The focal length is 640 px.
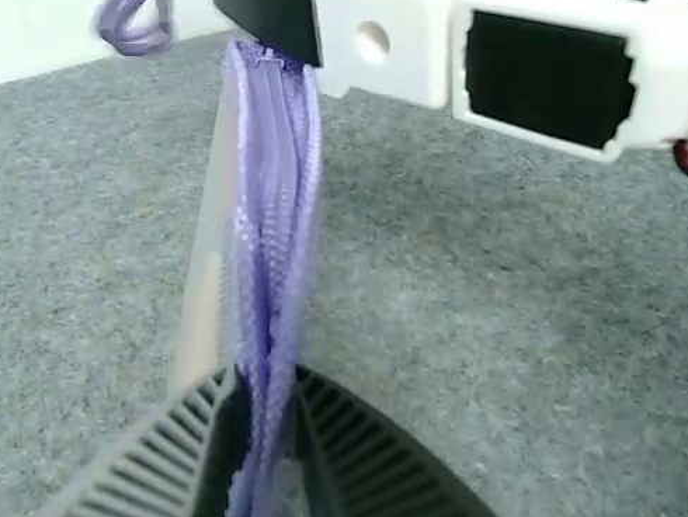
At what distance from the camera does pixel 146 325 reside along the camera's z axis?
0.307 m

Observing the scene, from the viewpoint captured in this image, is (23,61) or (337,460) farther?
(23,61)

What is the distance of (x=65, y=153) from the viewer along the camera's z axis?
0.351m

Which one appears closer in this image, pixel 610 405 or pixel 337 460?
pixel 337 460

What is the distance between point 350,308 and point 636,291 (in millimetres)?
157

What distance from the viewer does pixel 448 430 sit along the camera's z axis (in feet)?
0.983

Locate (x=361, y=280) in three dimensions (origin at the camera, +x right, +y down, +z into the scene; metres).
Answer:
(0.009, 0.011, 0.330)

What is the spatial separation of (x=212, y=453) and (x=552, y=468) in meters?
0.237

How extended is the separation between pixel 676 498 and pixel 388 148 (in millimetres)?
224

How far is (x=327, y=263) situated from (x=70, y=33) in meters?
0.251

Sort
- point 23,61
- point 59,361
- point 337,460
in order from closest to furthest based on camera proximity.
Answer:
point 337,460
point 59,361
point 23,61

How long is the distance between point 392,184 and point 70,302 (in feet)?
0.601

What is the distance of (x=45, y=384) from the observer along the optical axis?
284 mm

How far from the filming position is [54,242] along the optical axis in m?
0.325

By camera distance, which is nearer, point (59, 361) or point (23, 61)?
point (59, 361)

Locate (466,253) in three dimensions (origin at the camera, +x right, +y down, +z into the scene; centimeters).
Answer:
(6.5, -0.3, 34.8)

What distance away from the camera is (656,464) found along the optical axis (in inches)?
11.95

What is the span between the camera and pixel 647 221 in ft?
1.248

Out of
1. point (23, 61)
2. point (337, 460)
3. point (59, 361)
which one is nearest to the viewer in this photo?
point (337, 460)

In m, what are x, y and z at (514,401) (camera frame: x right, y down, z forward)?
(0.081, 0.068, 0.312)

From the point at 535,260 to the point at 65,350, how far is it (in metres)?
0.246

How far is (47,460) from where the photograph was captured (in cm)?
26.7

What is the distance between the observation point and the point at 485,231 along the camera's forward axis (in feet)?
1.172
